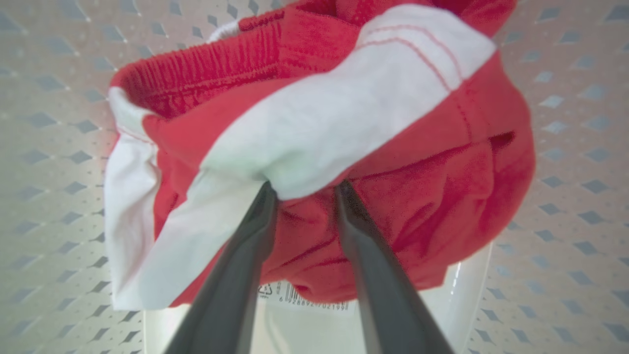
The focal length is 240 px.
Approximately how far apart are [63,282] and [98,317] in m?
0.03

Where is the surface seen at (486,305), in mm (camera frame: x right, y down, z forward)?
(94, 75, 129)

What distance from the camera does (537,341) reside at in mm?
100

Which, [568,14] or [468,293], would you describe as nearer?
[568,14]

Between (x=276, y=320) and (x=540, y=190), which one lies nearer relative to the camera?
(x=540, y=190)

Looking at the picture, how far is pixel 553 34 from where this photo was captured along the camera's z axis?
8.5cm

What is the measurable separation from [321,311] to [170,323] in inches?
3.79

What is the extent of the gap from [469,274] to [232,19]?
191 mm

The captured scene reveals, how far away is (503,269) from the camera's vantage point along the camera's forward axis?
120 millimetres

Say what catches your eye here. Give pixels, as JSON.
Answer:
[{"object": "clothing", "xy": [403, 147]}]

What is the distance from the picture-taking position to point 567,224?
0.09 meters

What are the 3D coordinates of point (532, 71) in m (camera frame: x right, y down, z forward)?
(0.092, -0.042, 0.098)

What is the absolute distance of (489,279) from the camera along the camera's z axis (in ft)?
0.42

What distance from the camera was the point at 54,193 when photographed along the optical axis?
0.09m

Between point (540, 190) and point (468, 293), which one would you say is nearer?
point (540, 190)

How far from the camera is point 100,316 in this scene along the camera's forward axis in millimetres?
113

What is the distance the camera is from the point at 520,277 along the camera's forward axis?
0.364 ft

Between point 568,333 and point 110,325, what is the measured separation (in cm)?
21.1
